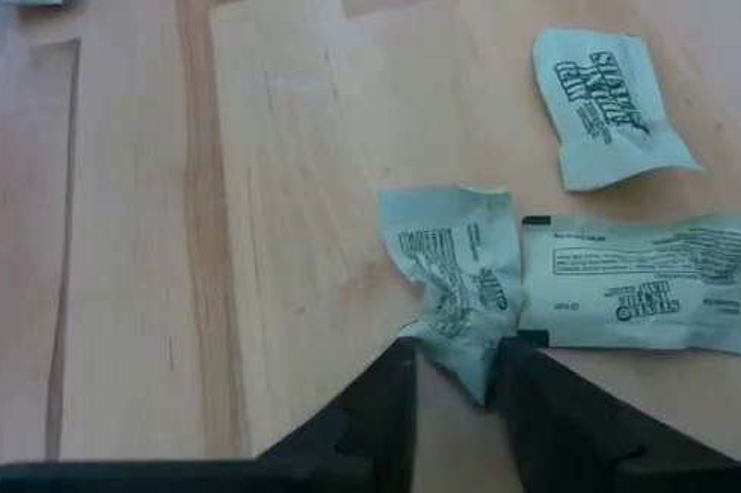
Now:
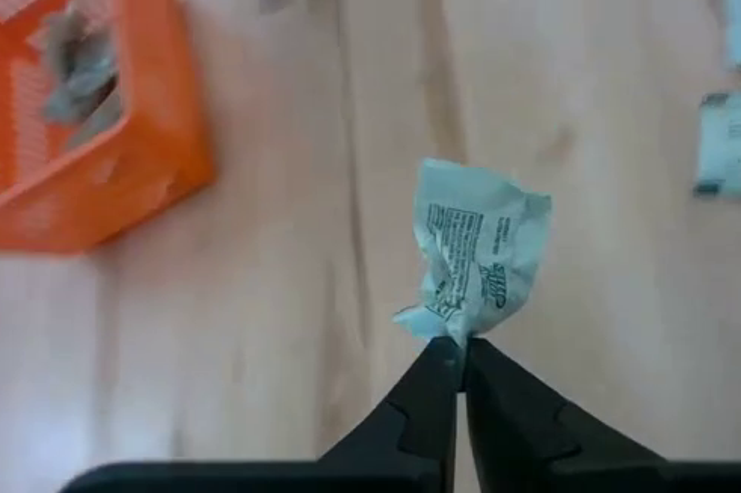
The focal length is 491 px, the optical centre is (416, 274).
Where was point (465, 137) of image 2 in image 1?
[233, 255]
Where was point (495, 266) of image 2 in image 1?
moved
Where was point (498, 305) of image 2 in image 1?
moved
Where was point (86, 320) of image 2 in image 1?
out of view
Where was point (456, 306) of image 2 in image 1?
moved
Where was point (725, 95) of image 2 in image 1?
[549, 217]
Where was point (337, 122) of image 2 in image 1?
[52, 223]
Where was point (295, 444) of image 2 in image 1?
out of view
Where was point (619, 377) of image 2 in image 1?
out of view
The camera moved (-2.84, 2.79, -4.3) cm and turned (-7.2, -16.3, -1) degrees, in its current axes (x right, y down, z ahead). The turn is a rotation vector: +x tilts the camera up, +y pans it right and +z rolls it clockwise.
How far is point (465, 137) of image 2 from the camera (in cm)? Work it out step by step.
In image 1: (233, 255)
Lens distortion: small
With the camera's turn undone = (233, 255) rotated by (7.2, 16.3, 1) degrees = (380, 193)
Shift in x = 380 - 465 = -85 px
Pixels from centre = 380 - 416 = -36 px
Depth = (focal length * move right - pixels from centre * move ahead) / shift = (491 * (-2.84) - (-36) * (-4.3)) / (-85) = (-1394.44 - 154.8) / (-85) = -1549.24 / (-85) = 18.2 cm
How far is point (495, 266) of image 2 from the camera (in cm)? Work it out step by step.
In image 1: it moved, so can't triangulate
Estimated depth ≈ 11.2 cm
